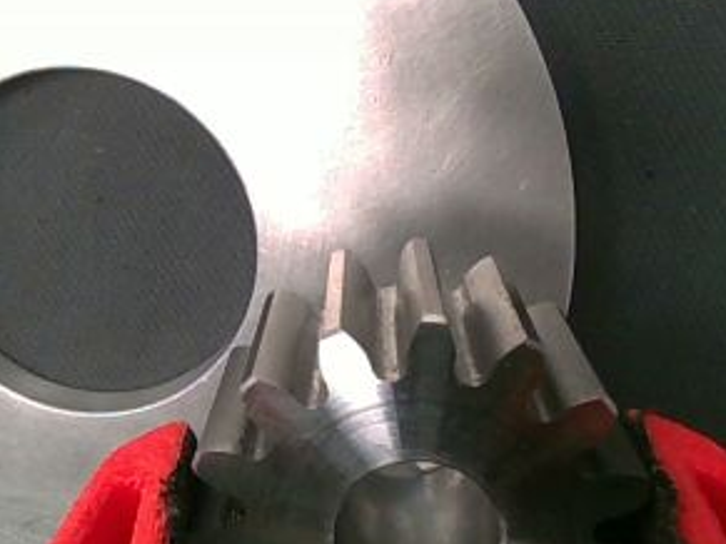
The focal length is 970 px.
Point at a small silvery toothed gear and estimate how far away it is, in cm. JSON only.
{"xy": [420, 460], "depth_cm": 8.4}
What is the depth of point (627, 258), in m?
0.13
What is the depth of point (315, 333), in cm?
10.0
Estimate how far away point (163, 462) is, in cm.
8.6
